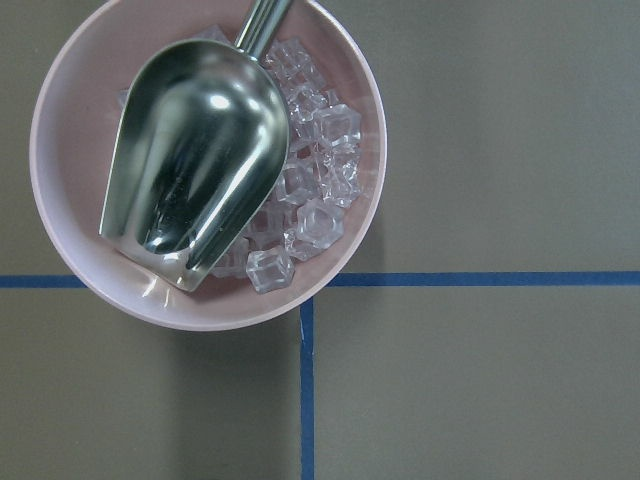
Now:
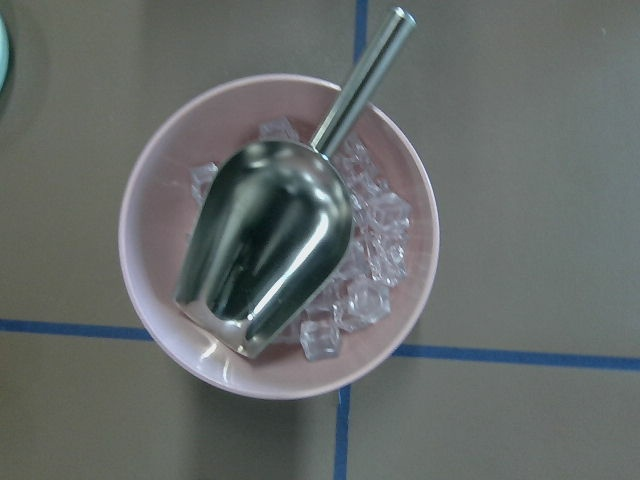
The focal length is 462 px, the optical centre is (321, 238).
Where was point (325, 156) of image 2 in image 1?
[254, 57]
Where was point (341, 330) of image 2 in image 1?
[293, 259]
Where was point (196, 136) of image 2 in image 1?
[113, 51]
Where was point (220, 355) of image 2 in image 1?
[160, 292]
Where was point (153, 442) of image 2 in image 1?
[111, 391]
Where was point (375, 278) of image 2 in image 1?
[325, 199]
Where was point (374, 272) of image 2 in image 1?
[325, 193]
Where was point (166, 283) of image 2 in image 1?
[97, 219]
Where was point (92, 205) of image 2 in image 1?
[23, 146]
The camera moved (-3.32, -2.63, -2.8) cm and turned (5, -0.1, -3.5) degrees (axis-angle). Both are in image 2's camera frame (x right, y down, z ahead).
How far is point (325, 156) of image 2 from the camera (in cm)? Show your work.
In image 1: (254, 57)
Lens distortion: small
With the camera's turn undone = (254, 57) rotated by (-5, 0.1, 3.5) degrees = (266, 99)
Parallax in x = 266 − 325 = -59 px
Pixels from centre = 266 − 321 = -55 px
Depth = (focal length × move right − pixels from centre × move ahead) ÷ parallax = (462 × (-3.32) − (-55) × (-2.8)) ÷ (-59) = (-1533.84 − 154) ÷ (-59) = -1687.84 ÷ (-59) = 28.6 cm
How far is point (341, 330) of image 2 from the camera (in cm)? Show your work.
In image 1: (293, 259)
Lens distortion: small
With the camera's turn undone = (293, 259) rotated by (-5, 0.1, 3.5) degrees = (291, 298)
Parallax in x = 291 − 341 = -50 px
Pixels from centre = 291 − 321 = -30 px
Depth = (focal length × move right − pixels from centre × move ahead) ÷ parallax = (462 × (-3.32) − (-30) × (-2.8)) ÷ (-50) = (-1533.84 − 84) ÷ (-50) = -1617.84 ÷ (-50) = 32.4 cm
